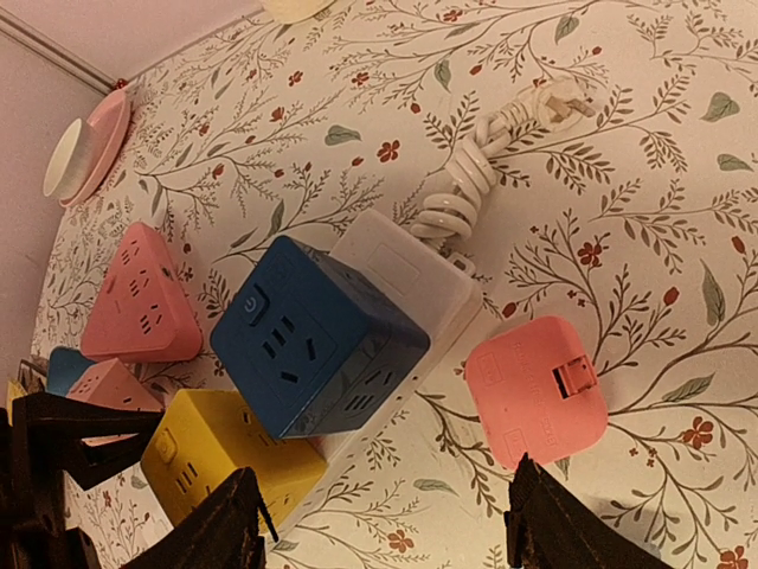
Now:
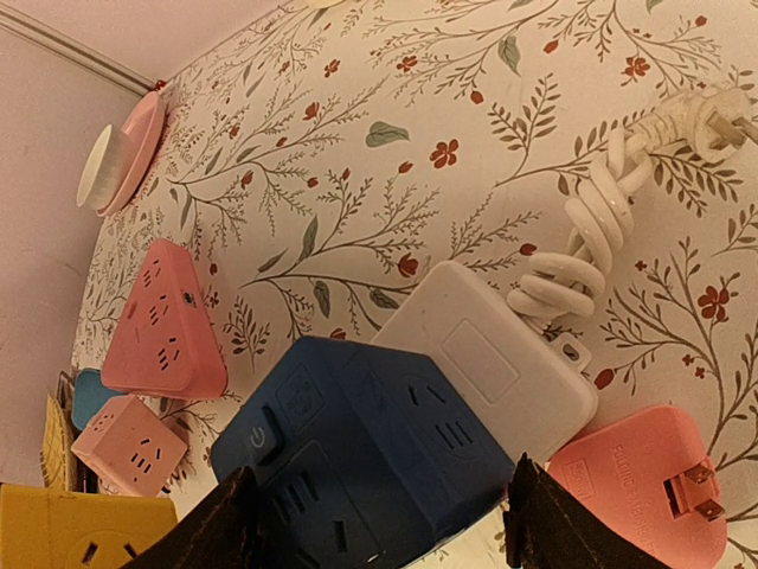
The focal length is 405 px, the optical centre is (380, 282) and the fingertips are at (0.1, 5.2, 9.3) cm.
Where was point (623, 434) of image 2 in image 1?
[520, 335]
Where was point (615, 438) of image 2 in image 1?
[514, 337]
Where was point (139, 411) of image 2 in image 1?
[121, 374]
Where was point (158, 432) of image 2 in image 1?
[138, 392]
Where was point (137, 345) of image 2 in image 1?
[118, 315]
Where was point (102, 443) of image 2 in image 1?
[91, 400]
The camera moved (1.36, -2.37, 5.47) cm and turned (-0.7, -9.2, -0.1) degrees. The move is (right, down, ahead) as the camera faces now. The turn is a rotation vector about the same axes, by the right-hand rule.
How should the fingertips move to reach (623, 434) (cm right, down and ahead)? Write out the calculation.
Match in image 1: (520, 335)
Lens distortion: too large to triangulate
Depth ≈ 10.9 cm
Right of the camera ≈ 7.9 cm
Down from the camera ≈ 5.0 cm
Offset = (right, down, depth) - fingertips = (7.9, 5.0, 10.9) - (0.1, 5.2, 9.3) = (7.8, -0.2, 1.6) cm
Would the fingertips close on that exact spot? no
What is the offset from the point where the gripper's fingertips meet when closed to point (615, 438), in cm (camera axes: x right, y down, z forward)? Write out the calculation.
Match in image 1: (514, 337)
Lens distortion: too large to triangulate
Depth ≈ 11.0 cm
Right of the camera ≈ 7.6 cm
Down from the camera ≈ 5.1 cm
Offset = (right, down, depth) - fingertips = (7.6, 5.1, 11.0) - (0.1, 5.2, 9.3) = (7.5, -0.1, 1.7) cm
Would the fingertips close on that exact spot? no
